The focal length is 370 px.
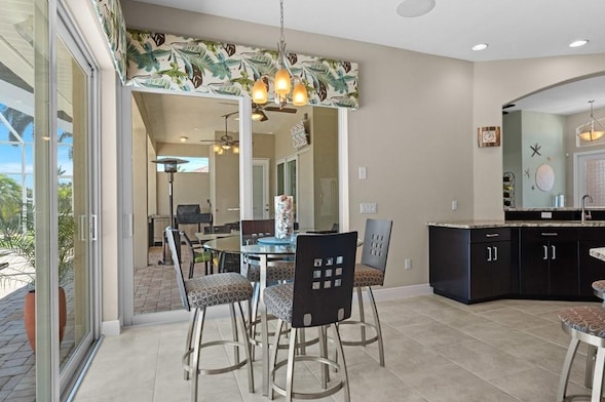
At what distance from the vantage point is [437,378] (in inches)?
91.0

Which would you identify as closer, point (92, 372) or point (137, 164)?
point (92, 372)

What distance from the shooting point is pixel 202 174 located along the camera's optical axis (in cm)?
365

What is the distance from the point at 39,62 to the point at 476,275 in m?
4.01

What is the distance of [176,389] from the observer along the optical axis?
7.26 feet

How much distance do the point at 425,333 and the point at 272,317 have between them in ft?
4.25

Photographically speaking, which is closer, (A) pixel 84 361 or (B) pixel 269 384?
(B) pixel 269 384

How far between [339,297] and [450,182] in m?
3.21

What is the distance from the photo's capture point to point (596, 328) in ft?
5.26

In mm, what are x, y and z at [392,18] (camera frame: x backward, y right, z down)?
(-3549, 868, -1748)

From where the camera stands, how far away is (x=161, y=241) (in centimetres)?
365

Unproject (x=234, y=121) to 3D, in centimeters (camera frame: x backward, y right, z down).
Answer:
(-372, -68, -80)

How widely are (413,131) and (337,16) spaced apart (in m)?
1.58

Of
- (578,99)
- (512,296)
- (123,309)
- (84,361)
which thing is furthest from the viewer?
(578,99)

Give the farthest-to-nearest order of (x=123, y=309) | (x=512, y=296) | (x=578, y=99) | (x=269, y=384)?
(x=578, y=99)
(x=512, y=296)
(x=123, y=309)
(x=269, y=384)

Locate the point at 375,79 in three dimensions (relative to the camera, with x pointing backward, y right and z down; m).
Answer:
(-4.15, 0.82, -1.37)

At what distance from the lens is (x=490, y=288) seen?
396cm

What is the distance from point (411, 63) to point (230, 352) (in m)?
3.64

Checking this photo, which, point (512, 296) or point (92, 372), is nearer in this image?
point (92, 372)

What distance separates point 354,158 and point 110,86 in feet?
7.97

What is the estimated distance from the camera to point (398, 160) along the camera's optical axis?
4.26 meters

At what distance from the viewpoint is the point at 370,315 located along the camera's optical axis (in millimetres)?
3596

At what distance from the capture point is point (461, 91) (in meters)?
4.58
